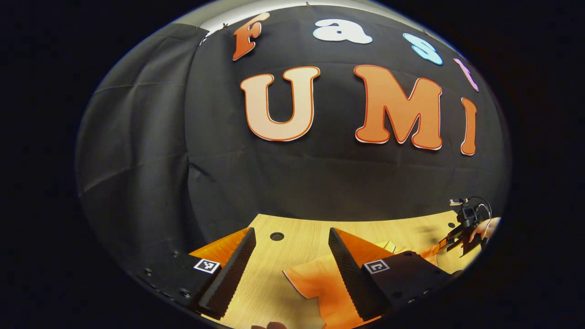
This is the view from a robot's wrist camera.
Query: Relative to the camera, is the spot at (307, 146) farther off than the spot at (344, 112)? True or false?
Result: true
Query: Is it the spot at (225, 100) or the spot at (400, 210) that's farther from the camera?
Result: the spot at (225, 100)
Query: The spot at (193, 119) from the spot at (225, 100), distance?
Result: 19.3 cm
Query: Give me the range from the camera to the spot at (194, 122).
Result: 56.7 cm
Query: Quick one: depth of the spot at (367, 266)?
Result: 6.5 cm
Query: how far away is the spot at (193, 119) from the camera in this shot
Result: 56.0 cm
